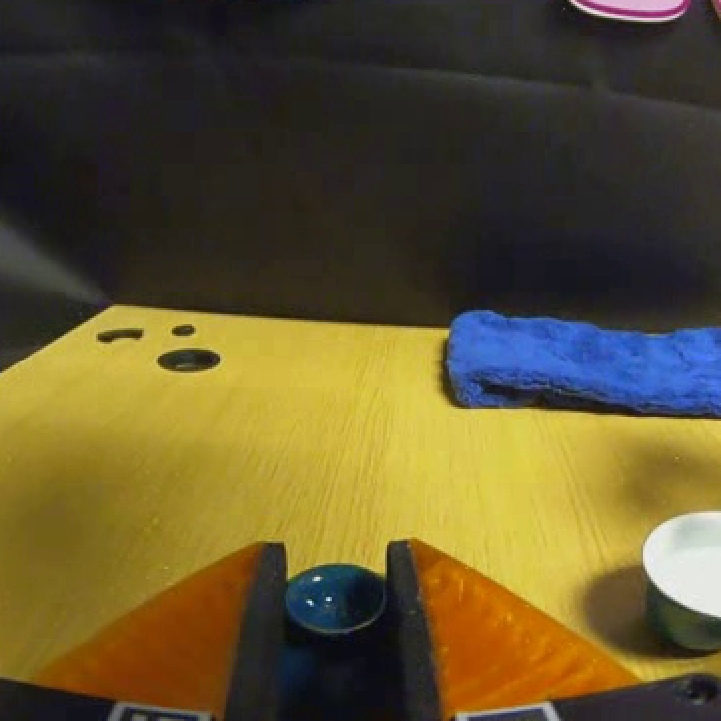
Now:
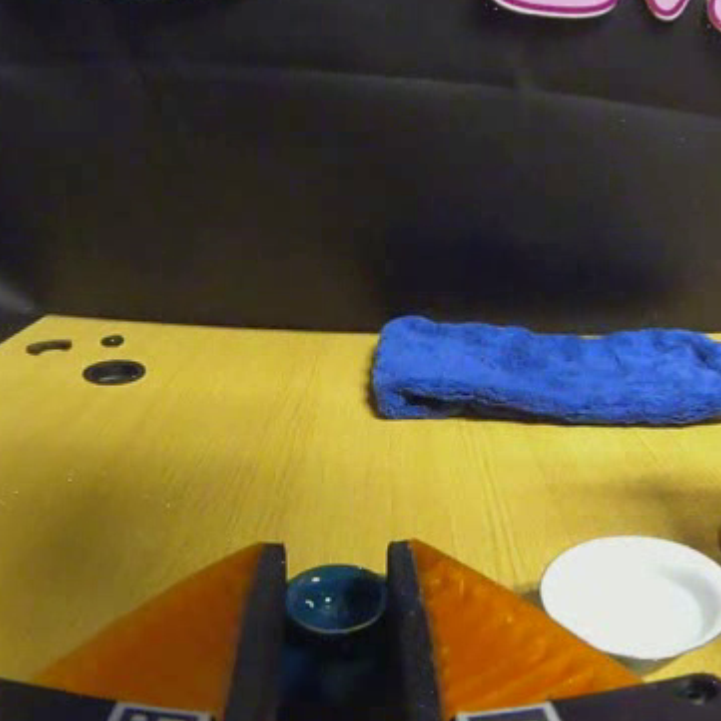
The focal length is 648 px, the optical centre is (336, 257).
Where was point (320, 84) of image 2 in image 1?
[403, 80]
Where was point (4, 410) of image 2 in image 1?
[74, 397]
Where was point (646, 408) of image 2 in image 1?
[712, 400]
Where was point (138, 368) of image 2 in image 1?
[211, 357]
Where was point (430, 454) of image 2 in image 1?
[507, 443]
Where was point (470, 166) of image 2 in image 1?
[546, 164]
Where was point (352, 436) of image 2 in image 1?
[429, 425]
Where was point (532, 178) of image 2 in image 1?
[604, 177]
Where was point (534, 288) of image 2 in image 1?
[602, 286]
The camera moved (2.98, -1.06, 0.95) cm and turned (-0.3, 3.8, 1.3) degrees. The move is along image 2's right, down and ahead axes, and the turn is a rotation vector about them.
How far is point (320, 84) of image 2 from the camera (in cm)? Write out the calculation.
Match in image 1: (403, 80)
Lens distortion: too large to triangulate
Depth ≈ 51.4 cm
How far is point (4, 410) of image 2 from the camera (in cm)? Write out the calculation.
Match in image 1: (74, 397)
Lens distortion: too large to triangulate
Depth ≈ 44.7 cm
